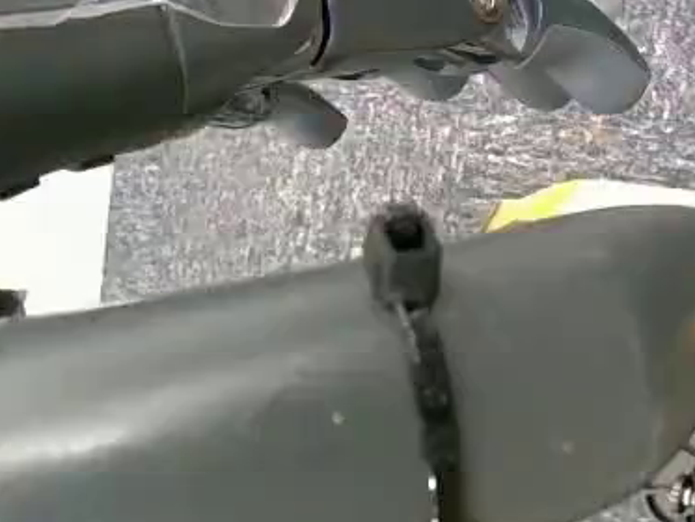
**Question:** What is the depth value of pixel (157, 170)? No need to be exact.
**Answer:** 108cm

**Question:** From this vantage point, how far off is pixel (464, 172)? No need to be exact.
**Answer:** 73cm

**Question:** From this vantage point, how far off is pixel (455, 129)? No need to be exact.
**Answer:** 74cm

